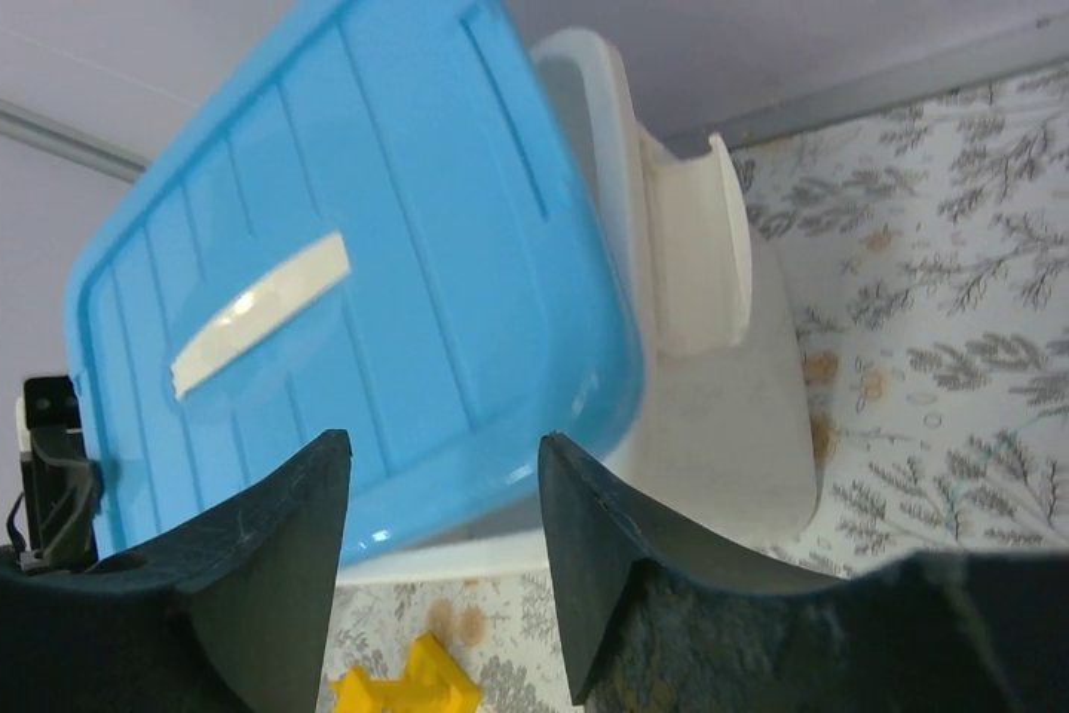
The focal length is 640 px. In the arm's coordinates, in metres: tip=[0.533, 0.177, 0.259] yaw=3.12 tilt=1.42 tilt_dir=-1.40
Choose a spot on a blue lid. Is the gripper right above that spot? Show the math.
Blue lid: pixel (377, 137)
Going straight down, the gripper lands at: (889, 553)
Error right in the picture ≈ -0.050 m
Error up in the picture ≈ 0.139 m
Picture right, in the arm's axes = (cos(yaw), sin(yaw)) = (cos(3.12), sin(3.12)) = (-1.000, 0.022)
Picture up, in the arm's axes = (-sin(yaw), cos(yaw)) = (-0.022, -1.000)
Move = error right × picture right + error up × picture up = -0.050 × (-1.000, 0.022) + 0.139 × (-0.022, -1.000) = (0.047, -0.140) m
Target = tip + move = (0.533, 0.177) + (0.047, -0.140) = (0.580, 0.037) m
Distance to move = √(0.047² + (-0.140)²) = 0.148 m
Lined up (within 0.02 m)? 0.148 ≥ 0.02, so no
